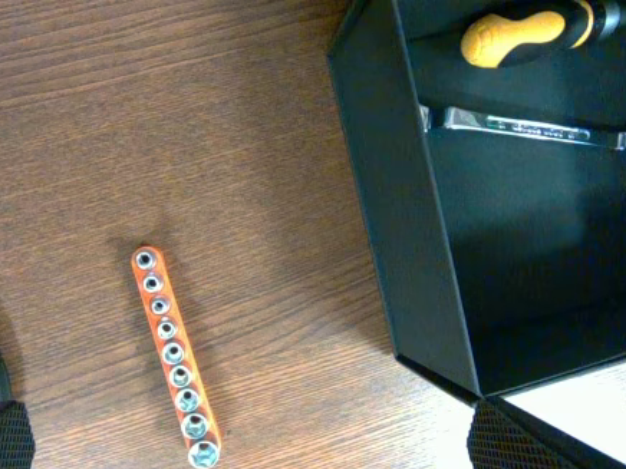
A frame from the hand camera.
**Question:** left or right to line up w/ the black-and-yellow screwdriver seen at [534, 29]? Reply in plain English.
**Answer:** I'm going with right.

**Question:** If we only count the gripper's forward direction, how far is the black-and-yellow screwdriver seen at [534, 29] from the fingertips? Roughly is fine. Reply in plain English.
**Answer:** About 20 cm along the axis.

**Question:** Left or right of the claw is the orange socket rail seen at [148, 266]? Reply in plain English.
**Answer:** Left, that's it.

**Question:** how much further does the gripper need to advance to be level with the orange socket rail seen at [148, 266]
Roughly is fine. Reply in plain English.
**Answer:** Approx. 14 cm.

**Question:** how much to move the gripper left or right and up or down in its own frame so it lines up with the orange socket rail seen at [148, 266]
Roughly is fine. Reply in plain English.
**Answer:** Shift 5 cm left and 4 cm down.

